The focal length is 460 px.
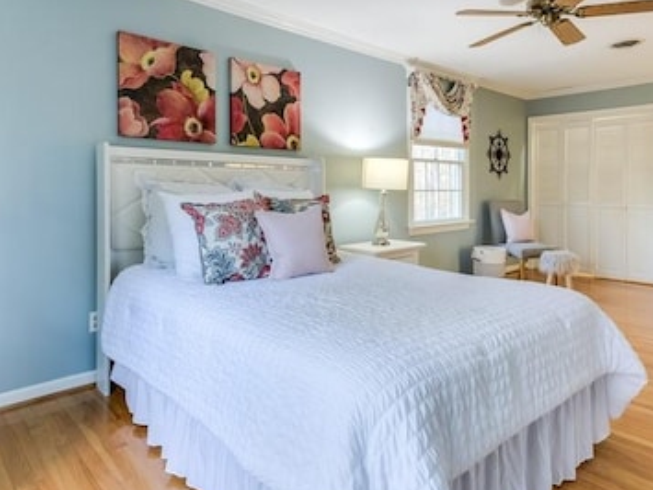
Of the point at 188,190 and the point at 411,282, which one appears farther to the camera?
the point at 188,190

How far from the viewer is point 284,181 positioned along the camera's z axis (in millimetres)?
3319

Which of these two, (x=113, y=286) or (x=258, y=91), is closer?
(x=113, y=286)

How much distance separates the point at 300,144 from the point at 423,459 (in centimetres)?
277

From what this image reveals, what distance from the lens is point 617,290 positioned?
16.5ft

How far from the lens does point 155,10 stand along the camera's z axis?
9.01 ft

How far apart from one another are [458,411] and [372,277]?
1.06 meters

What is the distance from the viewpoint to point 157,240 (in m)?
2.54

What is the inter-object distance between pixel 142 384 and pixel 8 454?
1.83ft

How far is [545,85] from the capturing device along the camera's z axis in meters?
5.44

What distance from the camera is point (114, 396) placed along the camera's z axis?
106 inches

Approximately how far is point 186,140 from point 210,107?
282mm

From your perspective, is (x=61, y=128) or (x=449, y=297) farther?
(x=61, y=128)

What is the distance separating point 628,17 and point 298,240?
3.03 m

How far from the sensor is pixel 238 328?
63.4 inches

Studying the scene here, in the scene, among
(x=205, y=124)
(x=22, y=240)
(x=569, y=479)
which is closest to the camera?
(x=569, y=479)

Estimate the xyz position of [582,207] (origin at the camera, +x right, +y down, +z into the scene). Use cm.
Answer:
(326, -50, 569)

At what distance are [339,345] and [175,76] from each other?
7.23ft

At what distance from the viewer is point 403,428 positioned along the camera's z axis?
1139 millimetres

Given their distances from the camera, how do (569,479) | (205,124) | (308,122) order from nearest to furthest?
(569,479) < (205,124) < (308,122)

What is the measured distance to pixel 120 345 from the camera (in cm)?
239

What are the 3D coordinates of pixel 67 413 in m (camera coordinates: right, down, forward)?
(-1.29, 0.82, 2.49)

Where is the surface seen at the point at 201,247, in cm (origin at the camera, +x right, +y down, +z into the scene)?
(-58, 0, 223)
